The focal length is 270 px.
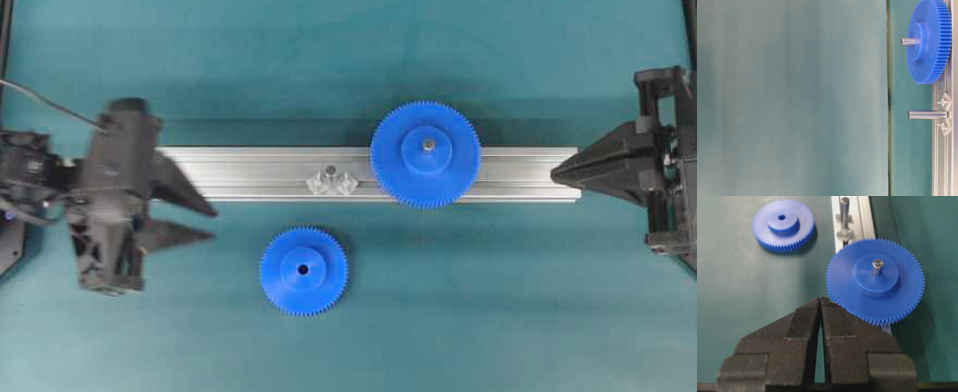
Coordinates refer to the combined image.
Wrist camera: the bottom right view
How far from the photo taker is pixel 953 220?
0.428 m

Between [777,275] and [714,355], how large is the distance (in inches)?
5.52

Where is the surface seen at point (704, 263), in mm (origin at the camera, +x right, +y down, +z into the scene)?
(-186, -53, 408)

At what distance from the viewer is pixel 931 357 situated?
32.8cm

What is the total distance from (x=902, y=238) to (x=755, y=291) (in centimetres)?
23.9

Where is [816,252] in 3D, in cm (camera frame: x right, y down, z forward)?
(-1.4, -7.0, 41.0)

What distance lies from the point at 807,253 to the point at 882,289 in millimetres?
152

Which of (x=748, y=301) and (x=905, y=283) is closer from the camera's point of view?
(x=905, y=283)

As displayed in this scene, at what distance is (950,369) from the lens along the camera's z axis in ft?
1.052

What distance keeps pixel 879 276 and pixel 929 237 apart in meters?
0.156

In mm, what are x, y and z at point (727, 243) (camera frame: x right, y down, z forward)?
(-158, -87, 425)

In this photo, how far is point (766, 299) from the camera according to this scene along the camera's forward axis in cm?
37.5

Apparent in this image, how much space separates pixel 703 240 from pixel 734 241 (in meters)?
0.052

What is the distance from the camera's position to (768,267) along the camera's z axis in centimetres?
40.0

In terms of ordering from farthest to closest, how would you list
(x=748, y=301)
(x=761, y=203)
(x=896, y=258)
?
(x=761, y=203) > (x=748, y=301) > (x=896, y=258)

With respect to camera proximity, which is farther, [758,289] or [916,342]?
[758,289]

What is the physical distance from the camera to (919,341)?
1.111 ft

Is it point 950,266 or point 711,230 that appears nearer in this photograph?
point 950,266

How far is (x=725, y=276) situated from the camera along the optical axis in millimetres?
396

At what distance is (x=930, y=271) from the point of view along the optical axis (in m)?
0.385

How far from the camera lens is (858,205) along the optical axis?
430 millimetres

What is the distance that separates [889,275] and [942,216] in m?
0.197

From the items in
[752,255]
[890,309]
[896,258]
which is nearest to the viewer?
[890,309]
